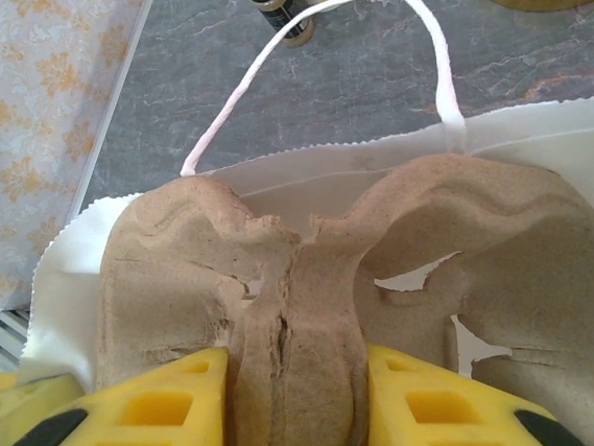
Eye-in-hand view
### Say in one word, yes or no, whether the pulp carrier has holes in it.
Yes

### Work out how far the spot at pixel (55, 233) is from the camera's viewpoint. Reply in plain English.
58.3 centimeters from the camera.

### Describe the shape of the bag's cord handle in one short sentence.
It forms an upward arch.

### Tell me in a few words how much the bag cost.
Can't tell from the photo.

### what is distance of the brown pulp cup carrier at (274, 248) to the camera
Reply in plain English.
Roughly 8.4 centimeters.

